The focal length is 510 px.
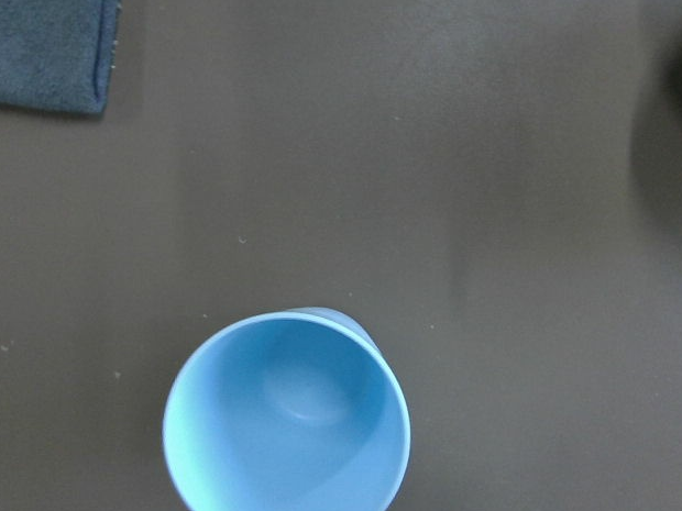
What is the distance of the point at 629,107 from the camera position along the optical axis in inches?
8.90

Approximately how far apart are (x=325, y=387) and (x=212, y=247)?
0.085 meters

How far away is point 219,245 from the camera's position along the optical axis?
0.796 feet

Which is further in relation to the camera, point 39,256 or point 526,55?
point 39,256

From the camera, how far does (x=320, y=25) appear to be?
0.235 m

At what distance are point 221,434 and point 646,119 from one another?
0.225m

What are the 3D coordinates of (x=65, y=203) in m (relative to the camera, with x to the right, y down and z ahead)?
(-0.134, -0.025, 0.248)

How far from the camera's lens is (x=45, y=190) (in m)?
0.248

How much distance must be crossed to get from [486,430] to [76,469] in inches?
7.88

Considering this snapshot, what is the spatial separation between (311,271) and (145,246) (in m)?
0.081

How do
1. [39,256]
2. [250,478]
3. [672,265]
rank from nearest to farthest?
[250,478], [672,265], [39,256]

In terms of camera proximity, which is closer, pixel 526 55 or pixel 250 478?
pixel 250 478

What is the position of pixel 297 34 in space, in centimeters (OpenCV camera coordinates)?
(-2.0, -10.3, 23.6)

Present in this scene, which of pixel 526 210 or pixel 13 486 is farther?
pixel 13 486

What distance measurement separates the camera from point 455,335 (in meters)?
0.235

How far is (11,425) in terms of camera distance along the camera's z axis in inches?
9.99

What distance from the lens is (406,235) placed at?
0.773ft

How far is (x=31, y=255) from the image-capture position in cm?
25.0

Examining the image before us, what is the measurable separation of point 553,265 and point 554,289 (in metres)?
0.011

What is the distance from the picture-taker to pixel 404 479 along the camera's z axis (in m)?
0.240

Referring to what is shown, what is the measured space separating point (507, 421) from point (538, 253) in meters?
0.079

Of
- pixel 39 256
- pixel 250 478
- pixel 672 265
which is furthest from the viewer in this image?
pixel 39 256

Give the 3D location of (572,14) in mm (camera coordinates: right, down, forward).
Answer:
(104, -109, 227)
